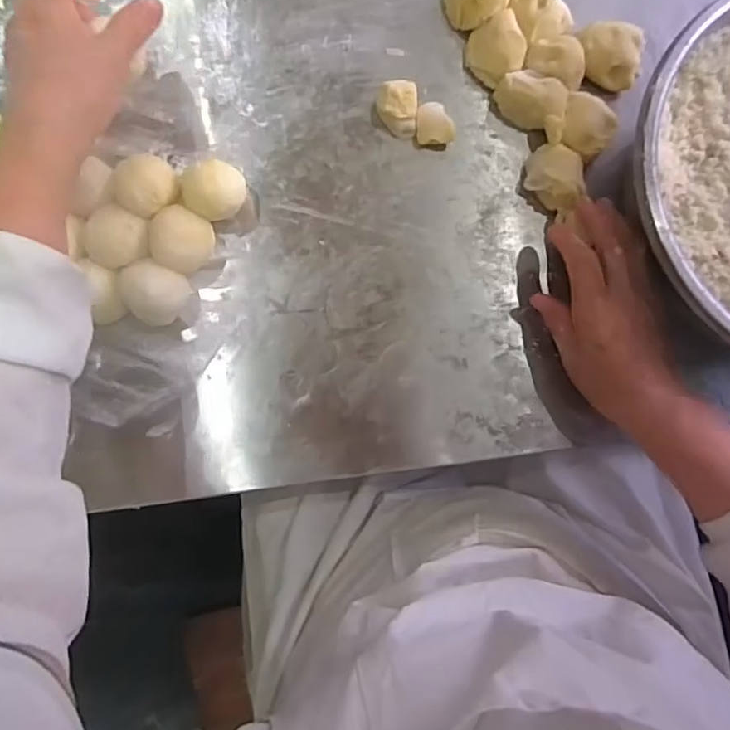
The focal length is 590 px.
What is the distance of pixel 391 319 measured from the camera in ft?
1.59

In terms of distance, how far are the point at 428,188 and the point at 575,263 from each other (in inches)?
5.66

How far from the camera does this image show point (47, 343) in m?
0.32

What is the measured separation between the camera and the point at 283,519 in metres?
0.57

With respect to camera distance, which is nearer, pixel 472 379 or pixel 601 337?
pixel 601 337

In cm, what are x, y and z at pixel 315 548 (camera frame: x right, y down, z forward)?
(-4.5, 16.7, 54.2)

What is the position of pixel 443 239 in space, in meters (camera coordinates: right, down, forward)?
(0.066, -0.106, 0.491)

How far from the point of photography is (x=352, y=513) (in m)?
0.55

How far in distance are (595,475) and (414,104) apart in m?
0.37

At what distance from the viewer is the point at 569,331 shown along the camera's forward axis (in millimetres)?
437

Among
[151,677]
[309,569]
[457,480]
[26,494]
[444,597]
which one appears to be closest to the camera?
[26,494]

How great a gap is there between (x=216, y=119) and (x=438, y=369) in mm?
282

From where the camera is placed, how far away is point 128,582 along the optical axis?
111.5 cm

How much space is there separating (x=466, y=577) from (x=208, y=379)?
9.89 inches

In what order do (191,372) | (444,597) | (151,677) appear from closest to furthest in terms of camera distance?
(444,597)
(191,372)
(151,677)

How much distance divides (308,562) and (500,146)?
0.40 metres

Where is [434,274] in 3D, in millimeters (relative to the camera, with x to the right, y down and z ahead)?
(58, -75, 488)

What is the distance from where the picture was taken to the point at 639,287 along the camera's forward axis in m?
0.42

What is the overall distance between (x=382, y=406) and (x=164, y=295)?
190 millimetres

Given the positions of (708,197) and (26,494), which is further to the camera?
(708,197)

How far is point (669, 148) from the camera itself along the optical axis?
425 mm

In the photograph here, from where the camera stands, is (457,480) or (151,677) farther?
(151,677)

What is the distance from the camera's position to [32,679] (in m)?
0.24
